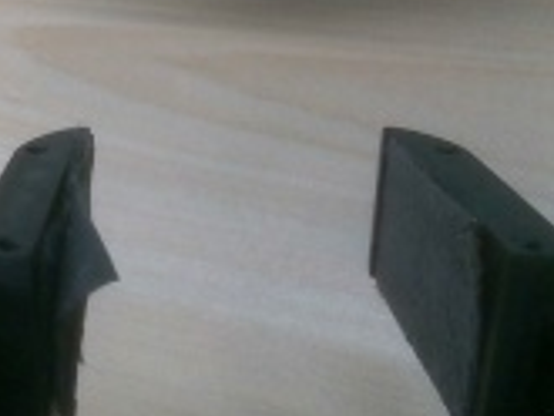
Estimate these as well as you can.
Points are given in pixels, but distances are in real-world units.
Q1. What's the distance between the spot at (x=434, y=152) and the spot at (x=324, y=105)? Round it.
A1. It comes to 3 in.

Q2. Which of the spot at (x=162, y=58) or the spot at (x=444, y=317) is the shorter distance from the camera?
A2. The spot at (x=444, y=317) is nearer the lens.

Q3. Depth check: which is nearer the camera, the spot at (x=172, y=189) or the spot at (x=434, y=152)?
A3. The spot at (x=434, y=152) is nearer the lens.

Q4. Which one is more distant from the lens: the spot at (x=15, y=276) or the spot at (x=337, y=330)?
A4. Probably the spot at (x=337, y=330).

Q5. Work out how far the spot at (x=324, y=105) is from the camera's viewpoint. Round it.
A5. 7 in or so.

